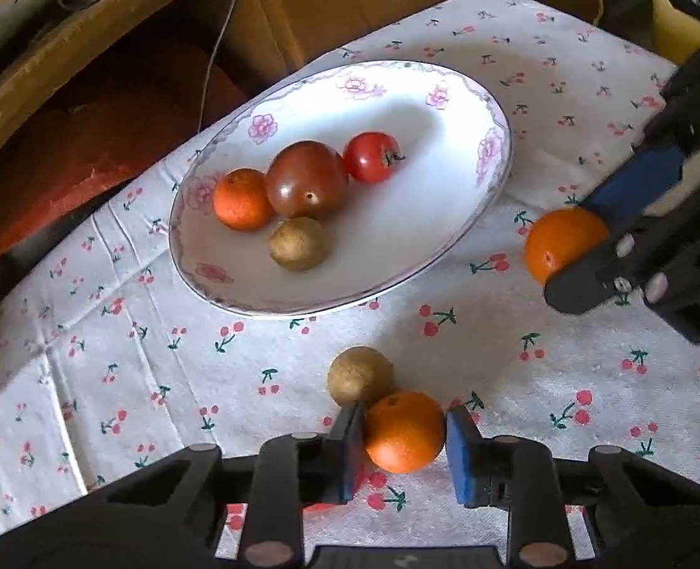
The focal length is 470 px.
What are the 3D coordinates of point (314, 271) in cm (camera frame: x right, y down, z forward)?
(-1.7, -0.6, 22.1)

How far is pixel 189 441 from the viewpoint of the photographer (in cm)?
19.7

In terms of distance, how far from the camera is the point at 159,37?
44.3 centimetres

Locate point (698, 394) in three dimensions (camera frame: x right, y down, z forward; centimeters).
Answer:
(13.3, 4.1, 13.9)

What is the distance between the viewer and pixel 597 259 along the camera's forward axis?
12.8 centimetres

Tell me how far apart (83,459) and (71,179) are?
203mm

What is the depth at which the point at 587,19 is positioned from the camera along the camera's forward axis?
0.469m

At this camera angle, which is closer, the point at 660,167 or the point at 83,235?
the point at 660,167

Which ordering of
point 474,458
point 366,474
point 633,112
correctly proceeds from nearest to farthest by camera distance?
point 474,458 < point 366,474 < point 633,112

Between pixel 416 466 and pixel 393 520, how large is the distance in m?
0.030

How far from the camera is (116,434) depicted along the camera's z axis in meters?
0.209

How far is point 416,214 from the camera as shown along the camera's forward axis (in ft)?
0.739

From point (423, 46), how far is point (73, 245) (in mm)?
297

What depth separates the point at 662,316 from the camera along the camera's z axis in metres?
0.086

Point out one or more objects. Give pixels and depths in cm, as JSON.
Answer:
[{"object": "brown fruit", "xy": [359, 375], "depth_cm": 17.2}, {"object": "orange", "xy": [403, 431], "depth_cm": 14.0}, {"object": "tablecloth", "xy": [653, 405], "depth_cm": 14.5}]

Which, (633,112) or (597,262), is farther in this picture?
(633,112)

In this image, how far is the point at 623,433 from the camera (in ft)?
0.473

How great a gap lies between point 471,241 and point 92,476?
0.223m
